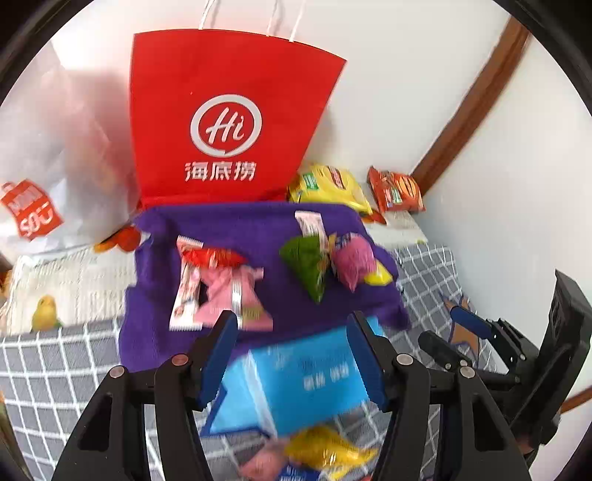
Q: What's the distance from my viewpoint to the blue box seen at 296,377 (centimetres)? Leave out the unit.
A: 18.5
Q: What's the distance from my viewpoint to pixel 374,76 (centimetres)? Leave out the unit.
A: 30.0
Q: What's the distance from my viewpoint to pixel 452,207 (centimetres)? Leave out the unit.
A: 52.7
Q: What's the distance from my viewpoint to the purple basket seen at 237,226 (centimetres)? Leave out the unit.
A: 33.4
